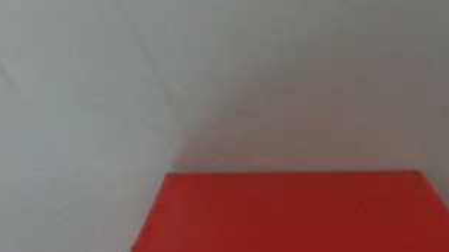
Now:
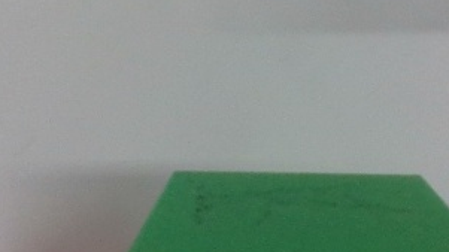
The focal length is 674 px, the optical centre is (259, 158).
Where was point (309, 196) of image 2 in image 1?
moved
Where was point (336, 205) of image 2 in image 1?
moved
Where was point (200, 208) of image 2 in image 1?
moved
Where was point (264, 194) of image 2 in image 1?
moved
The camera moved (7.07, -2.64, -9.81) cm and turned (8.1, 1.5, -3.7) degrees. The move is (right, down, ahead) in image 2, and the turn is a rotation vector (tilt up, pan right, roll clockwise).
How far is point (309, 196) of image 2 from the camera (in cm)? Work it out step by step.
In image 1: it moved, so can't triangulate
Depth by eye ~ 12.6 cm
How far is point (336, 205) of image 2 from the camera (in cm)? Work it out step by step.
In image 1: it moved, so can't triangulate
Depth by eye ~ 12.1 cm
